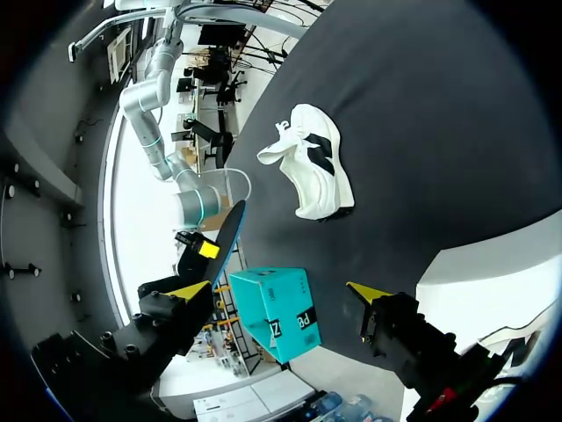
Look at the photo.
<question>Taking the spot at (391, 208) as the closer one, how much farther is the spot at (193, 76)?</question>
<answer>Close to 187.7 centimeters.</answer>
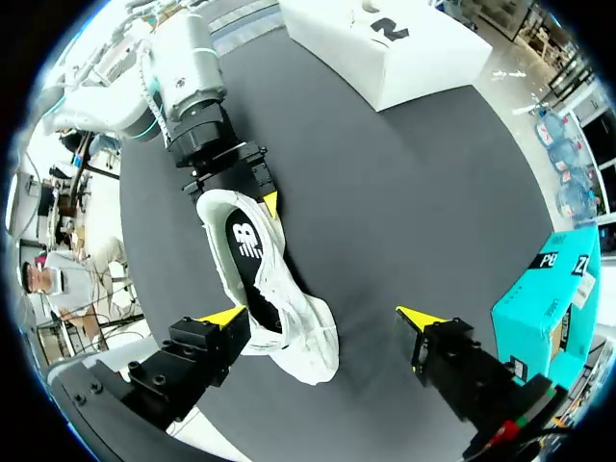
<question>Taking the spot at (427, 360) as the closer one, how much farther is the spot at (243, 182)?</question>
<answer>Close to 24.5 centimeters.</answer>
